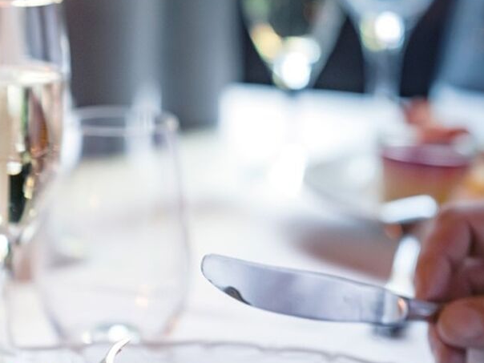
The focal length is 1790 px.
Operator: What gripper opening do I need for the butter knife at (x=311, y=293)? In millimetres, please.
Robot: Around 20 mm.
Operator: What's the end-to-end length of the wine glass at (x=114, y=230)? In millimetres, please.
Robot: Around 113 mm.
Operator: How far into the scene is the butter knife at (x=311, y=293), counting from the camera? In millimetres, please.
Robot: Around 801 mm.
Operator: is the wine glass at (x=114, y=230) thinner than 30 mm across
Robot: No.
